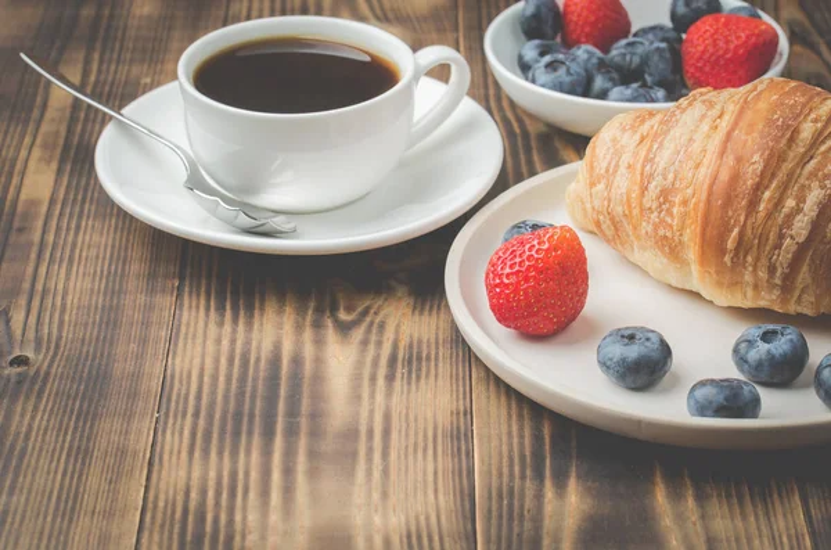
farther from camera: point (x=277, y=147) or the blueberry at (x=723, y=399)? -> Point (x=277, y=147)
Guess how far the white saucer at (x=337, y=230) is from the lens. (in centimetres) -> Roughly 59.9 cm
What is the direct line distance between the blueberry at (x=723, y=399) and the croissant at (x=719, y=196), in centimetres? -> Roughly 7.5 cm
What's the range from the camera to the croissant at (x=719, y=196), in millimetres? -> Roughly 543 mm
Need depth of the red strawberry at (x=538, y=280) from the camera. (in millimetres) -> Roughly 538 mm
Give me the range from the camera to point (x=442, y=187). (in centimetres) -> Roughly 61.5 cm
